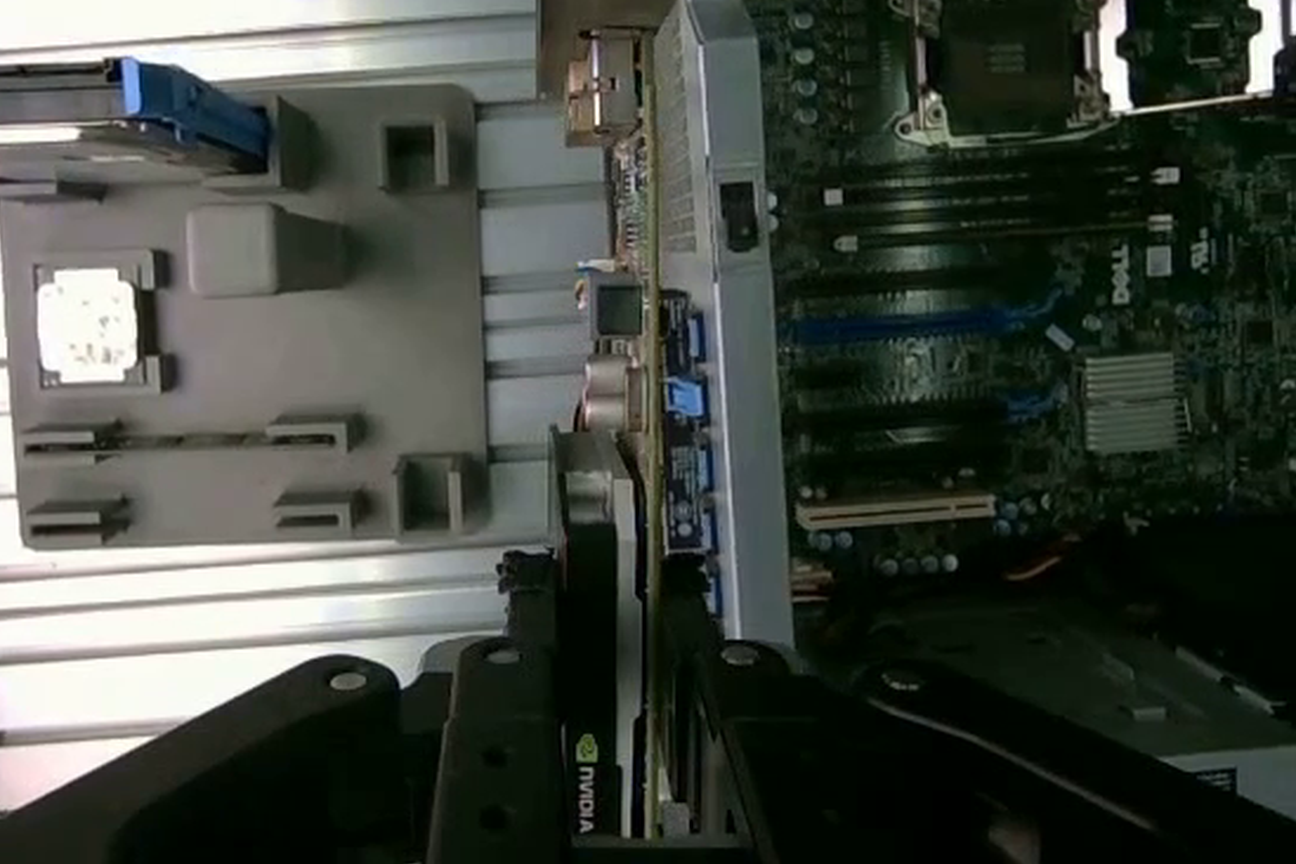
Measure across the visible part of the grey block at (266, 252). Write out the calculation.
Real size ≈ 2.8 cm
Edges: (266, 201), (266, 293)
Size in pixels = 293 - 201 = 92 px
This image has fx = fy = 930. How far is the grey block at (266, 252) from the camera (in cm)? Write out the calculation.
Distance from the camera = focal length * real size / size in pixels = 930 * 2.8 / 92 = 28.3 cm
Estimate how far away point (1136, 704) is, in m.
0.314
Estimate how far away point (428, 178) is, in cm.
40.9
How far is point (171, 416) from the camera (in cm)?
43.0
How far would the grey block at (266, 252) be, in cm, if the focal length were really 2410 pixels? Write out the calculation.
Distance from the camera = focal length * real size / size in pixels = 2410 * 2.8 / 92 = 73.3 cm
